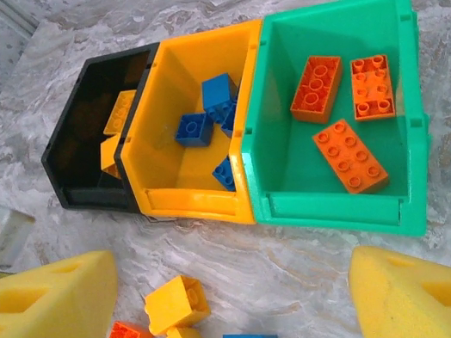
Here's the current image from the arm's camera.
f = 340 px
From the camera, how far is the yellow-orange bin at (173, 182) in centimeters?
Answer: 35.8 centimeters
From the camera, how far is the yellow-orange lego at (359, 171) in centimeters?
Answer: 26.2 centimeters
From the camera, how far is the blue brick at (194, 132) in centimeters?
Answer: 35.8 centimeters
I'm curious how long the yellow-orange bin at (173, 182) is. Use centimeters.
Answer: 18.2 centimeters
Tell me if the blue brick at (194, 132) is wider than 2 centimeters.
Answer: yes
